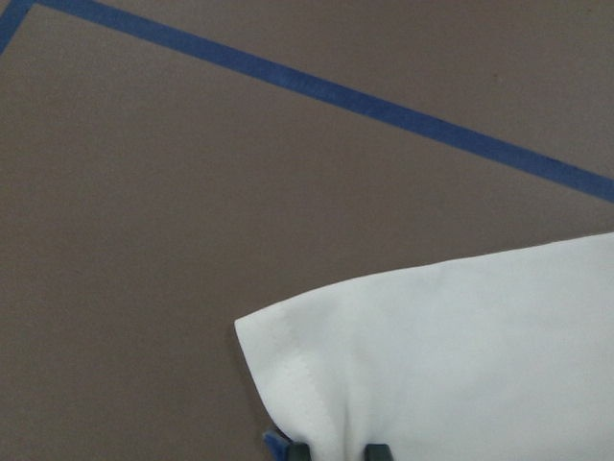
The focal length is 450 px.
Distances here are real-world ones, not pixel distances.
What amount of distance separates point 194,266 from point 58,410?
6.8cm

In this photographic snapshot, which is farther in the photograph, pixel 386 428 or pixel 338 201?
pixel 338 201

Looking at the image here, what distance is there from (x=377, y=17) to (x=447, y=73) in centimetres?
4.1

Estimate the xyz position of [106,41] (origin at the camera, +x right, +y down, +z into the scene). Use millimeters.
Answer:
(-87, -83, 194)

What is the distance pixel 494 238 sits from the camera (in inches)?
6.92

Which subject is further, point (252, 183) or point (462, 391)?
point (252, 183)

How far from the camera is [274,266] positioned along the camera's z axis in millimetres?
171

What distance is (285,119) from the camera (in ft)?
0.611

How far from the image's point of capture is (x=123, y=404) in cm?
15.7

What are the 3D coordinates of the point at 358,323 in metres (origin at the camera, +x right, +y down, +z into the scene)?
(0.018, 0.033, 0.162)

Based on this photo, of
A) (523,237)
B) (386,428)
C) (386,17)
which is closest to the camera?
(386,428)

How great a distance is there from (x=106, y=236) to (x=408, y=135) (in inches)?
5.01

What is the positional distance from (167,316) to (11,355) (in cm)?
5.7

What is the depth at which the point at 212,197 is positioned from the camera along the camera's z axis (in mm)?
177

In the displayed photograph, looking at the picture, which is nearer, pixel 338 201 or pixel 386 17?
pixel 338 201

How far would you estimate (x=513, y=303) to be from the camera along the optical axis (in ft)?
0.549

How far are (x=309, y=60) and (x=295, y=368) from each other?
12.8 centimetres

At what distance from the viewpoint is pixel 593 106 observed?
19.2cm

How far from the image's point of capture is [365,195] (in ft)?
0.587

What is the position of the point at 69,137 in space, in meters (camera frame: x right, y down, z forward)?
(-0.097, -0.039, 0.182)

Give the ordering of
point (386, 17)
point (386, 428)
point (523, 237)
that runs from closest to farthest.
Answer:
1. point (386, 428)
2. point (523, 237)
3. point (386, 17)

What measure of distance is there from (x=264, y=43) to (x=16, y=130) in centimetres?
10.9

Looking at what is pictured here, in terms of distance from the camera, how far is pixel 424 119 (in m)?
0.188
